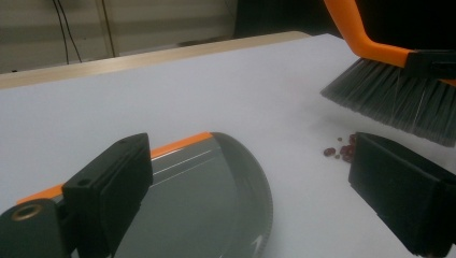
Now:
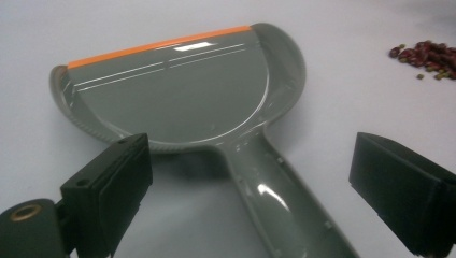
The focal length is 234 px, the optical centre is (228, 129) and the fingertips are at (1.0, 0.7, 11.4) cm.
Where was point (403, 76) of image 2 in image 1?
[344, 170]
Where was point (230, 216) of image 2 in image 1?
out of view
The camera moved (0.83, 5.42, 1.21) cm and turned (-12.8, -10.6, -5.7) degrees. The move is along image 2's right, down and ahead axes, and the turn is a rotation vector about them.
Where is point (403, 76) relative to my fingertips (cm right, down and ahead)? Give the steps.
Same point in image 1: (344, 170)
Lens distortion: small
With the camera's turn undone = (344, 170) rotated by (12.8, 10.6, 5.7) degrees = (398, 134)
Shift in y = 134 - 76 = 58 px
Pixels from centre = 134 - 129 = 5 px
Depth = (focal length · move down - pixels from centre · move ahead) / shift = (234 · 5.42 - 5 · 1.21) / 58 = (1268.28 - 6.05) / 58 = 1262.23 / 58 = 21.8 cm
Right of the camera ≈ 16.6 cm
Down from the camera ≈ -4.9 cm
From the fingertips = (right, down, depth) - fingertips = (16.6, -4.9, 21.8) - (1.0, 0.7, 11.4) = (15.6, -5.6, 10.4) cm
Between the fingers? no
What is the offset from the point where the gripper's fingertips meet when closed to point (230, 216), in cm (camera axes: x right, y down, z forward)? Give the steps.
Same point in image 1: out of view, so can't triangulate
Depth by eye ≈ 13.2 cm
Right of the camera = (x - centre x) · depth / focal length = (230 - 228) · 13.2 / 234 = 0.1 cm
Down from the camera = (y - centre y) · depth / focal length = (216 - 129) · 13.2 / 234 = 4.9 cm
From the fingertips = (right, down, depth) - fingertips = (0.1, 4.9, 13.2) - (1.0, 0.7, 11.4) = (-0.9, 4.2, 1.8) cm
Between the fingers? no
